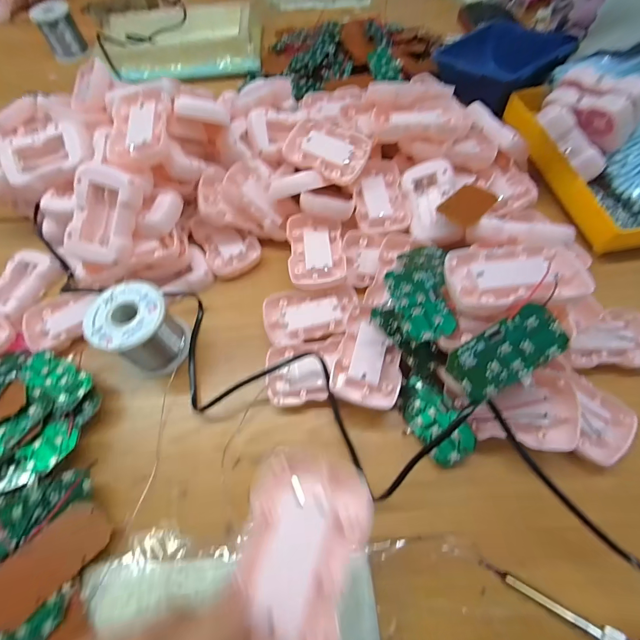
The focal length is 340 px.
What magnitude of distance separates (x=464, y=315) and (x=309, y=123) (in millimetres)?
271

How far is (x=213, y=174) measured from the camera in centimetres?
36.1

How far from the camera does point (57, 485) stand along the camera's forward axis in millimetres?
250

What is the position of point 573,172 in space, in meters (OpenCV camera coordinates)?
(0.261, -0.152, 0.350)

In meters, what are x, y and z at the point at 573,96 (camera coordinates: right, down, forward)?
(0.258, -0.228, 0.346)

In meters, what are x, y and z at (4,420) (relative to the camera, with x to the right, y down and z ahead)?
(-0.247, 0.079, 0.266)

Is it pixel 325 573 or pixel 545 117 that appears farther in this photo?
pixel 545 117

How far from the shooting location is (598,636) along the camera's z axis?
16.1cm

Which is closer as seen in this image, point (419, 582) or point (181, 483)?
point (419, 582)

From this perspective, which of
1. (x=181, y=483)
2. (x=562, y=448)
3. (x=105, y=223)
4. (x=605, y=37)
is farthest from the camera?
(x=605, y=37)

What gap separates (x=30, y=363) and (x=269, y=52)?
0.579m

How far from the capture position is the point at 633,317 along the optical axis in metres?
0.303

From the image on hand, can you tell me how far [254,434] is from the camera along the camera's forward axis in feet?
0.930

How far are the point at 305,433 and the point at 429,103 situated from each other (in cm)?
35.4

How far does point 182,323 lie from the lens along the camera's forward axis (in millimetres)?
327

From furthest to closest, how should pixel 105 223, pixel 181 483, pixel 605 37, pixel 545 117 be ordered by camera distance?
1. pixel 605 37
2. pixel 545 117
3. pixel 105 223
4. pixel 181 483

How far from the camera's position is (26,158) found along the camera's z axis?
1.103 ft

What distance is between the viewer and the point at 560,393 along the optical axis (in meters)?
0.246

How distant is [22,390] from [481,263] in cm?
38.3

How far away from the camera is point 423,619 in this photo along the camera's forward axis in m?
0.225

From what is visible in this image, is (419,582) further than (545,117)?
No

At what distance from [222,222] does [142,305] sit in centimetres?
12.3
